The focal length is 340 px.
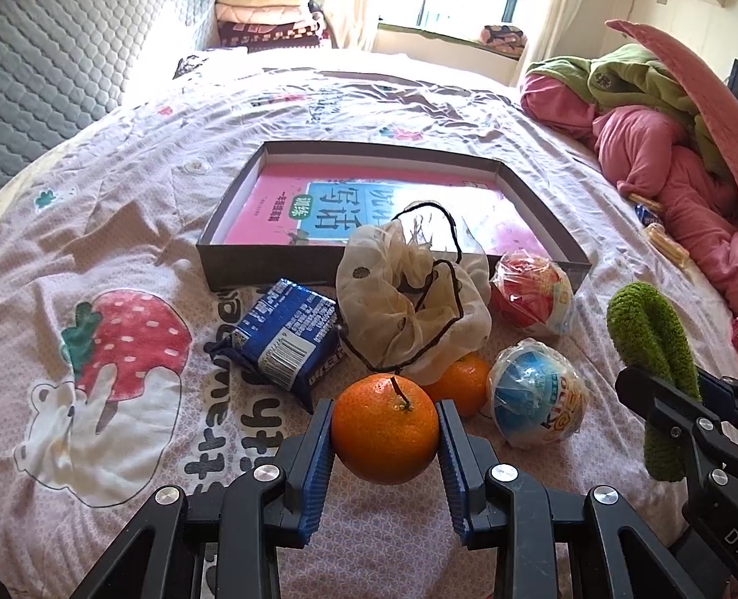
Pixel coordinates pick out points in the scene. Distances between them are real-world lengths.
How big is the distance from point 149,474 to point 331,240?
0.21 meters

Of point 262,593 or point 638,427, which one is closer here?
point 262,593

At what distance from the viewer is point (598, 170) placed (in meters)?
0.63

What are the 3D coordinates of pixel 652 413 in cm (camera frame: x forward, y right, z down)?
(9.4, 11.3, 4.4)

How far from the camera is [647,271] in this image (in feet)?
1.03

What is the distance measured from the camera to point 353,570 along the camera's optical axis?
4.49 inches

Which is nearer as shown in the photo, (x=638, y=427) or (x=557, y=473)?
(x=557, y=473)

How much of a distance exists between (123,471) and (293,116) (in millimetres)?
546

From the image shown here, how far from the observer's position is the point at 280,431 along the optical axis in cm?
16.2

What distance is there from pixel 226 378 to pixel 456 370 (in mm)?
127

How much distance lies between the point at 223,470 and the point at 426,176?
0.36m

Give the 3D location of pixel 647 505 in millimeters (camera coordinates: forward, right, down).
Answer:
(133, 181, 133)

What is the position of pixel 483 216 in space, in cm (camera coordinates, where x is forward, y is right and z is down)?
(33.0, 11.7, -8.6)

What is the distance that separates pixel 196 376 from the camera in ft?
0.56

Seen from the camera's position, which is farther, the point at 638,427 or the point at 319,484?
the point at 638,427

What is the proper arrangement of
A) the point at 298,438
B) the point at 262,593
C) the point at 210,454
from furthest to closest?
the point at 210,454 → the point at 298,438 → the point at 262,593

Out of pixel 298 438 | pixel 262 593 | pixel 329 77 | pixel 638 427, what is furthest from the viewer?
pixel 329 77

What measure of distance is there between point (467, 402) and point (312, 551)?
0.11 metres

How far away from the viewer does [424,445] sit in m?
0.10

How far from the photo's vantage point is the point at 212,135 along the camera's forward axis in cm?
41.6

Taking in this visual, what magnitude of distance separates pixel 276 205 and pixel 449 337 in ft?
0.72

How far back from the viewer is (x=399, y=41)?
7.114ft

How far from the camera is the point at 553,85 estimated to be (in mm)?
773
